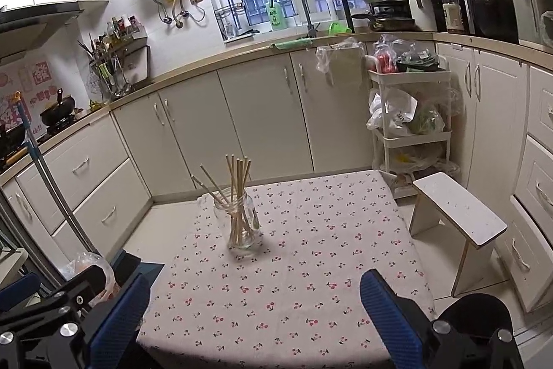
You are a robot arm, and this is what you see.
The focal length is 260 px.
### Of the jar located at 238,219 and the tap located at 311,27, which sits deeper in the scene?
tap

